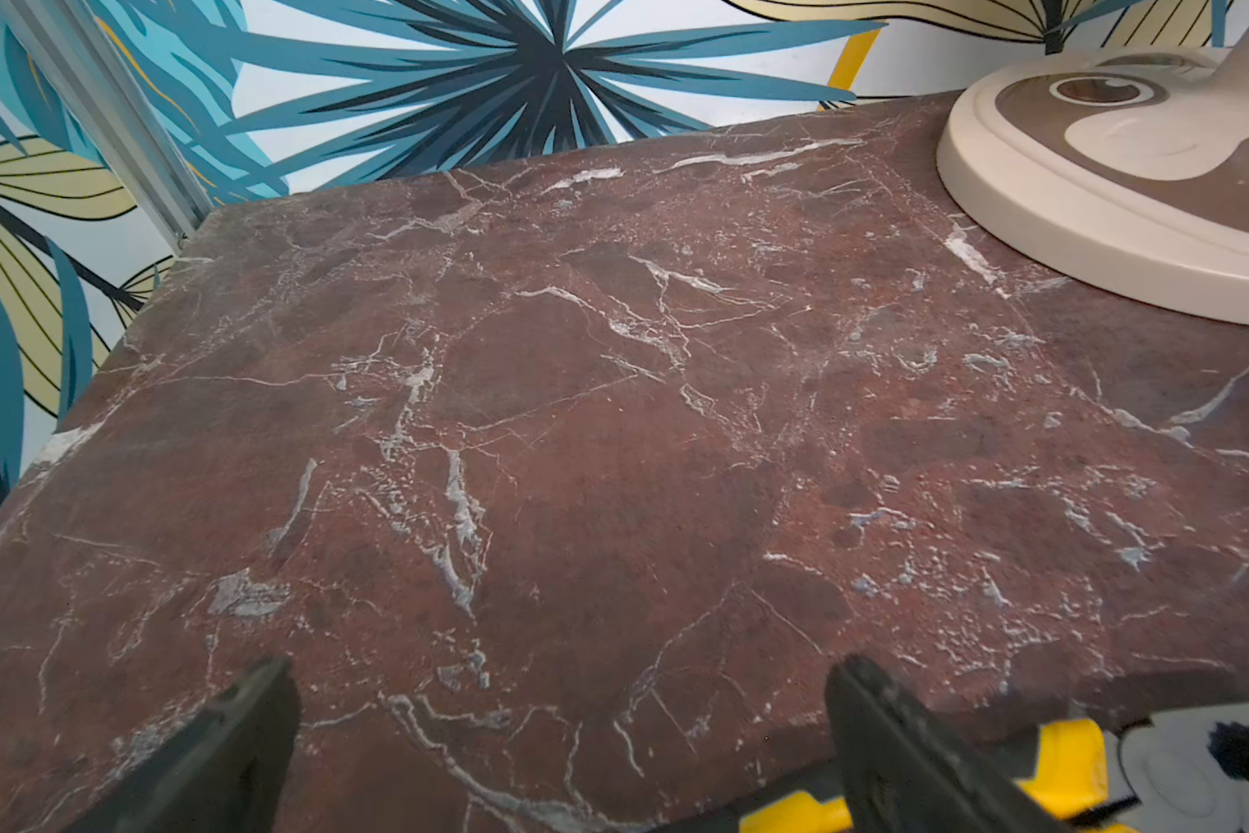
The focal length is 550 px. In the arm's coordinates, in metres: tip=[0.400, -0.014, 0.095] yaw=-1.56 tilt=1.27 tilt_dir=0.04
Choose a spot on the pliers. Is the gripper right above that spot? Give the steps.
Pliers: pixel (1182, 784)
Spot straight below the gripper: (594, 789)
Gap right in the picture ≈ 0.135 m
Gap up in the picture ≈ -0.006 m
Picture right, in the arm's axes = (cos(yaw), sin(yaw)) = (cos(-1.56), sin(-1.56)) = (0.011, -1.000)
Picture up, in the arm's axes = (-sin(yaw), cos(yaw)) = (1.000, 0.011)
Move = gap right · picture right + gap up · picture up = 0.135 · (0.011, -1.000) + (-0.006) · (1.000, 0.011) = (-0.005, -0.135) m
Goal = tip + move = (0.400, -0.014) + (-0.005, -0.135) = (0.395, -0.149) m
Distance to move = √((-0.005)² + (-0.135)²) = 0.135 m
Lined up (within 0.02 m)? 0.135 ≥ 0.02, so no
